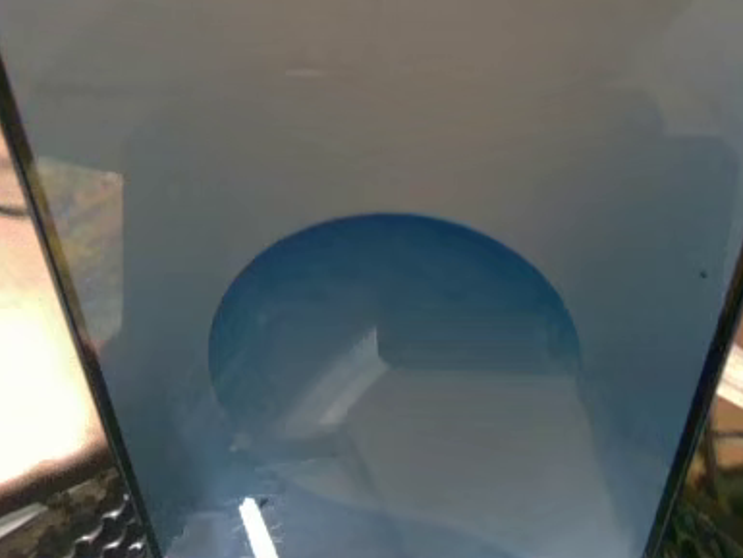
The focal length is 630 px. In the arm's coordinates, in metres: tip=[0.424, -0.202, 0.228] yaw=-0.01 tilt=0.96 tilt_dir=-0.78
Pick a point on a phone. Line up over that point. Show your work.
Phone: pixel (402, 159)
Spot straight below the gripper: (404, 509)
Error right in the image ~ 0.017 m
Error up in the image ~ 0.051 m
Image right, in the arm's axes = (cos(yaw), sin(yaw)) = (cos(-0.01), sin(-0.01)) = (1.000, -0.010)
Image up, in the arm's axes = (-sin(yaw), cos(yaw)) = (0.010, 1.000)
Move = error right * image right + error up * image up = 0.017 * (1.000, -0.010) + 0.051 * (0.010, 1.000) = (0.018, 0.051) m
New position = tip + move = (0.424, -0.202) + (0.018, 0.051) = (0.442, -0.151) m
Distance to move = sqrt(0.018**2 + 0.051**2) = 0.054 m
Lined up before the move (within 0.02 m)? 0.054 >= 0.02, so no
